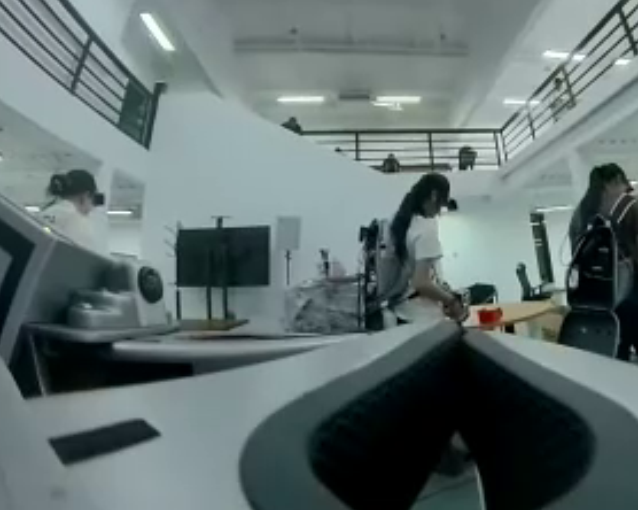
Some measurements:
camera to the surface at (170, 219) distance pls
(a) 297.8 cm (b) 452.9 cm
b
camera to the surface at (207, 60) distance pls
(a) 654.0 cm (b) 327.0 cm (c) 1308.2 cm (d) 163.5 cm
a
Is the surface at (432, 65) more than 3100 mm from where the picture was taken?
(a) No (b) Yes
b
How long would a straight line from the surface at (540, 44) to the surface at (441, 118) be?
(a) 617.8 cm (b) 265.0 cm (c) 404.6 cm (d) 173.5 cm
c
